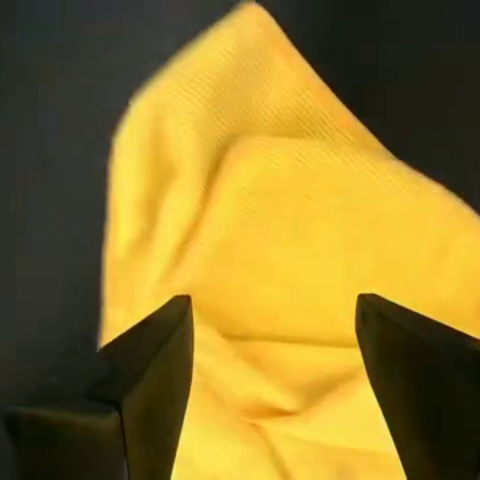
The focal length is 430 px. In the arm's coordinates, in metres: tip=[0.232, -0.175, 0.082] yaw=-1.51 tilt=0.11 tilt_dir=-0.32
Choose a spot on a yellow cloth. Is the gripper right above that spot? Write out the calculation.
Yellow cloth: at (272, 218)
Going straight down, the gripper lands at: (250, 246)
Error right in the picture: about 0.010 m
Error up in the picture: about 0.011 m
Picture right, in the arm's axes = (cos(yaw), sin(yaw)) = (cos(-1.51), sin(-1.51)) = (0.061, -0.998)
Picture up, in the arm's axes = (-sin(yaw), cos(yaw)) = (0.998, 0.061)
Move = error right * picture right + error up * picture up = 0.010 * (0.061, -0.998) + 0.011 * (0.998, 0.061) = (0.012, -0.009) m
Goal = tip + move = (0.232, -0.175) + (0.012, -0.009) = (0.244, -0.184) m
Length of the move = sqrt(0.012^2 + (-0.009)^2) = 0.015 m
Lined up (within 0.02 m)? 0.015 < 0.02, so yes
